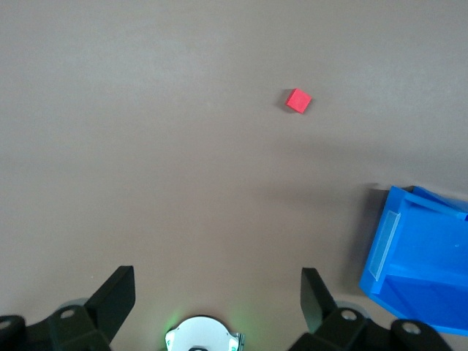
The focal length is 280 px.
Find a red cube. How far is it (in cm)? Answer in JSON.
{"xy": [297, 100], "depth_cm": 54.4}
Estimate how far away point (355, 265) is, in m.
0.657
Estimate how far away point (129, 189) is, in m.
0.627
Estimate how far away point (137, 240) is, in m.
0.660
